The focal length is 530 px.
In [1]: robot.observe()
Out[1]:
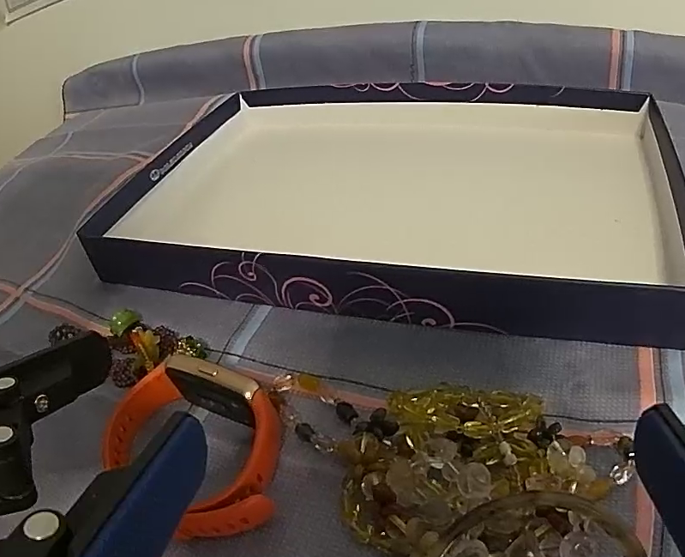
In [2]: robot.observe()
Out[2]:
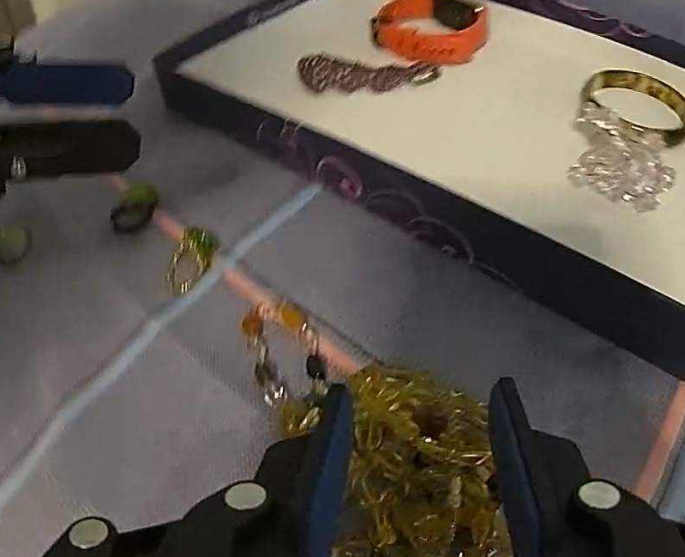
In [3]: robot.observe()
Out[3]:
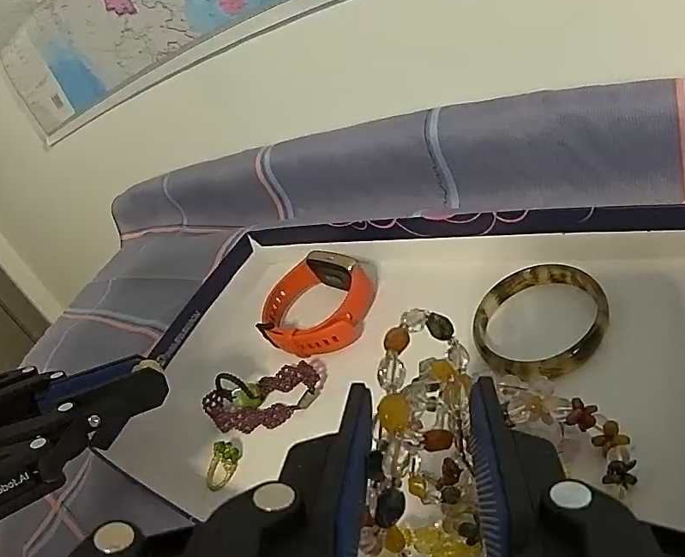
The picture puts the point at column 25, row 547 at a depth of 27.9cm.
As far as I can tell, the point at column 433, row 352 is 13.3cm from the camera.
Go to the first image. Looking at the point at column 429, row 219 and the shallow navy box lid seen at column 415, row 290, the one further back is the point at column 429, row 219.
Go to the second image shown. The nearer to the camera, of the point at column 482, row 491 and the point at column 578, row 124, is the point at column 482, row 491.
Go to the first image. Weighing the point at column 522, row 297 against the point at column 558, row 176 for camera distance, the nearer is the point at column 522, row 297.
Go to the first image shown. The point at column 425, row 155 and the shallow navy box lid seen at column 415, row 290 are 14.1cm apart.
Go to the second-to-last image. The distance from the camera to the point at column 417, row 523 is 11.7cm.
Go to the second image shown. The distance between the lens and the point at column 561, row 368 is 15.2cm.
